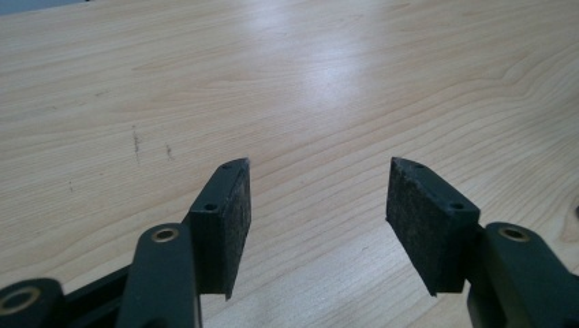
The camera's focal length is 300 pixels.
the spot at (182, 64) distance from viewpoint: 277 millimetres
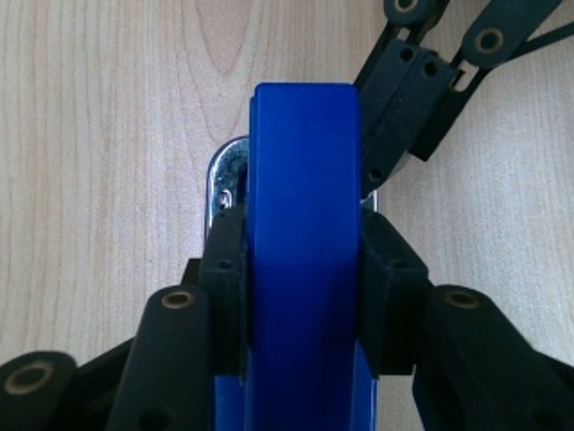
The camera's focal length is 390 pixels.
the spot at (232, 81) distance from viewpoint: 145 millimetres
